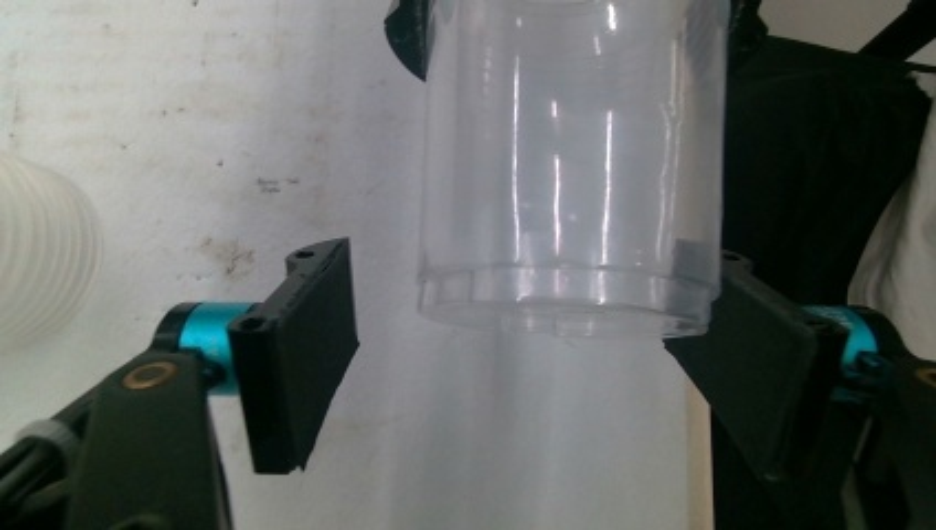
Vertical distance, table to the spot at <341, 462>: 0.0 cm.
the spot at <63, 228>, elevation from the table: 1.5 cm.
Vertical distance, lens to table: 18.3 cm.
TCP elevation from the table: 7.0 cm.
